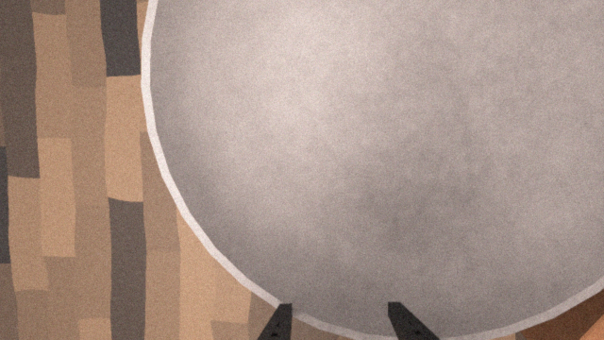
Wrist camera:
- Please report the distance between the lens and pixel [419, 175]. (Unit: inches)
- 6.5 in.
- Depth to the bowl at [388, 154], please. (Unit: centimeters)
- 16.5 cm.
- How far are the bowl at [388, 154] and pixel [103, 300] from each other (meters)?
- 0.169 m.
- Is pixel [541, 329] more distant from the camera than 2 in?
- Yes.
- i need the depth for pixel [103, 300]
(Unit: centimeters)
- 19.3 cm.
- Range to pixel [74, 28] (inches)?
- 7.0 in.
